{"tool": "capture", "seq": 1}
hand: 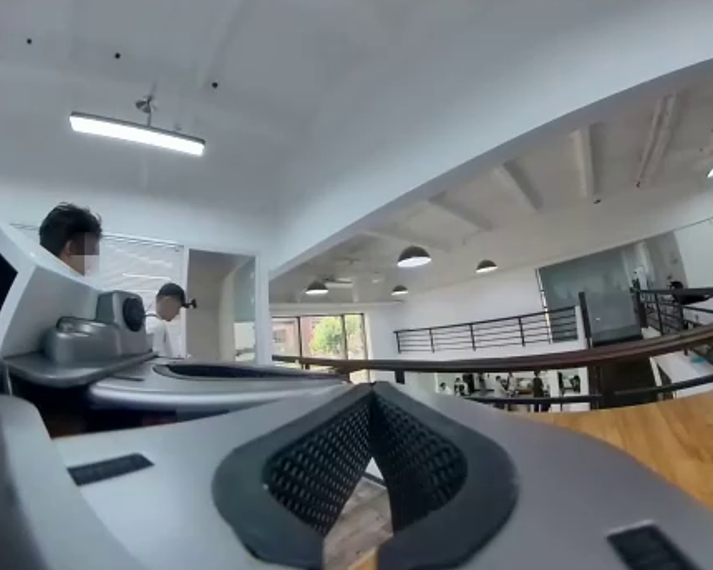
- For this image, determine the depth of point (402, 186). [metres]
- 1.63 m
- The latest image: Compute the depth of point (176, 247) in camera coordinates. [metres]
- 2.54 m
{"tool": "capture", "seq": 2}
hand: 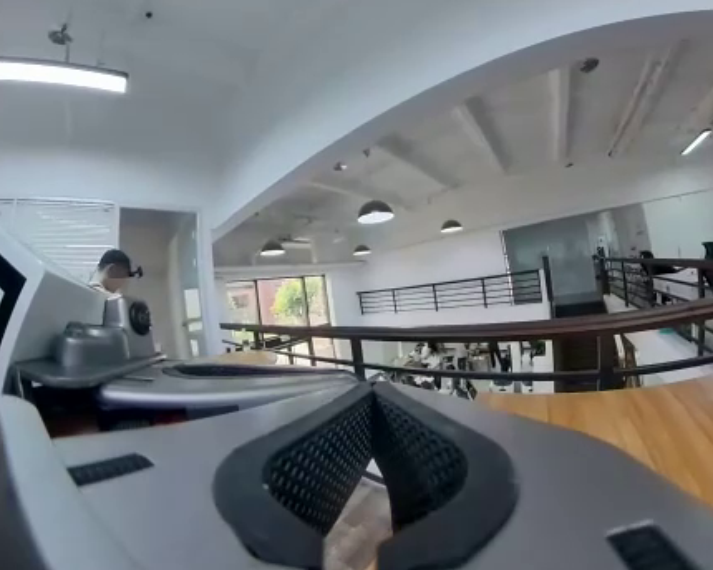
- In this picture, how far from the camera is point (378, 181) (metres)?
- 4.86 m
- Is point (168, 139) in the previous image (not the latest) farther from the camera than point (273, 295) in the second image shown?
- no
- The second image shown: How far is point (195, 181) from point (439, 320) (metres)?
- 5.53 m
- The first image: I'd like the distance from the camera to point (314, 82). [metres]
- 2.07 m
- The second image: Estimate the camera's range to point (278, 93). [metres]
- 1.80 m
